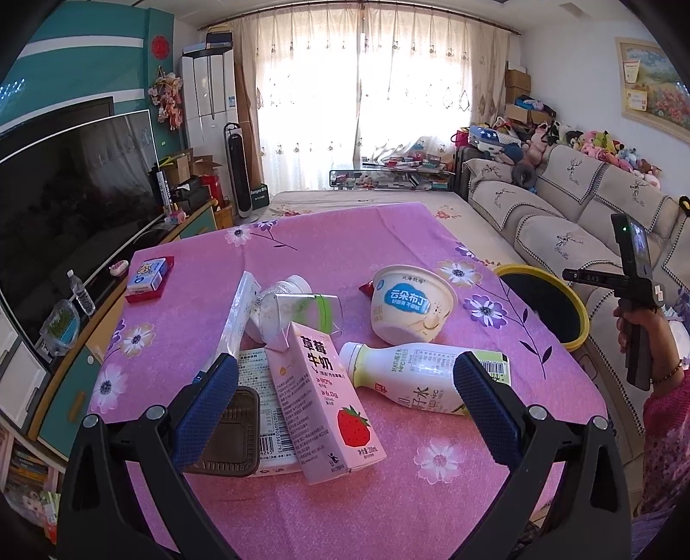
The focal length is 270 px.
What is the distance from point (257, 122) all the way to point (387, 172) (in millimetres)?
1479

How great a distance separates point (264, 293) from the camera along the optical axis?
11.06 inches

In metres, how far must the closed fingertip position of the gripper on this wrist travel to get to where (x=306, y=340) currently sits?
0.078

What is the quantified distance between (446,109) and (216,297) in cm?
296.4

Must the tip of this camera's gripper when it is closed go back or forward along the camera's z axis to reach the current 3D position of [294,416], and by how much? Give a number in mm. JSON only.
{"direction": "forward", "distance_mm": 37}

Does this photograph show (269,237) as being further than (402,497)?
Yes

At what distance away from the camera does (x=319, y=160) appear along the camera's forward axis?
8.647 ft

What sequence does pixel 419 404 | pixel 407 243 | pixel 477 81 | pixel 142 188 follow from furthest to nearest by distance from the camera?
1. pixel 477 81
2. pixel 142 188
3. pixel 407 243
4. pixel 419 404

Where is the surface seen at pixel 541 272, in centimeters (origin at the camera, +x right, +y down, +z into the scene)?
(42.8, -2.4, 45.2)

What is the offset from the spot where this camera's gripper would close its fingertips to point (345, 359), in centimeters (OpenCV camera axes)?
(0.3, 3.0, 9.0)

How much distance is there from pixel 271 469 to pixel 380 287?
0.192m

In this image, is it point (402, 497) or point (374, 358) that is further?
point (374, 358)

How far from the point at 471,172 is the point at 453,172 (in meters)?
0.442

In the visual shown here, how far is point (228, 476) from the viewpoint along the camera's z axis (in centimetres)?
12.6

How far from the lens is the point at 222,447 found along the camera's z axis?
0.486 ft

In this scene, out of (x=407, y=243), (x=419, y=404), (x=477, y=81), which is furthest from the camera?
(x=477, y=81)

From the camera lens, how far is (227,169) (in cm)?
210.3

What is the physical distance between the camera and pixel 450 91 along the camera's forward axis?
2.102 m

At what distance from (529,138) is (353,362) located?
2837 millimetres

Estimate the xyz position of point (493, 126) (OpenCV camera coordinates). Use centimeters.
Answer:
(163.7, -171.2, 215.8)

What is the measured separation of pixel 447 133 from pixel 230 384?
309.8 cm

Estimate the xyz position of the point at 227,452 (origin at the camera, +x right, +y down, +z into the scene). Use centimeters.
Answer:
(-7.9, 11.7, 14.4)

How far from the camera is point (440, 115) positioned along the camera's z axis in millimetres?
2289

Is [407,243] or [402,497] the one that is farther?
[407,243]

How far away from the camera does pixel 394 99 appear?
2241 mm

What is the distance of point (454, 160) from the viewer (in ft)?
7.966

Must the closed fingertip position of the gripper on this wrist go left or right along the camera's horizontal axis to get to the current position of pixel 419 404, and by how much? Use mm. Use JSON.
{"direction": "right", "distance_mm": 65}
